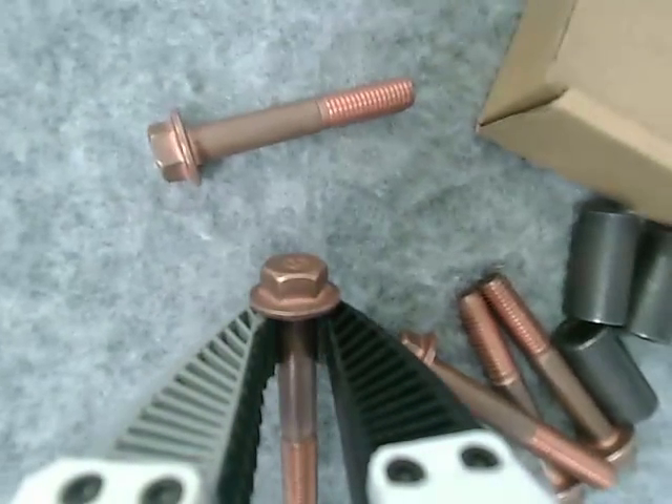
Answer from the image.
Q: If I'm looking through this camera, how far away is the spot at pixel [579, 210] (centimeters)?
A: The depth is 15.2 centimeters.
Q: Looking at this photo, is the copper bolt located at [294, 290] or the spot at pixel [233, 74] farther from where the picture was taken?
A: The farther one is the spot at pixel [233, 74].
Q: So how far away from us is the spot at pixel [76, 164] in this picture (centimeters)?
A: Approximately 12.7 centimeters.
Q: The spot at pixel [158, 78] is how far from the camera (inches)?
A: I'd estimate 5.0 inches.
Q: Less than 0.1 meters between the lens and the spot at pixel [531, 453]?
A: No
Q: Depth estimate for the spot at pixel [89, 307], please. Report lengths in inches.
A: Roughly 5.1 inches.
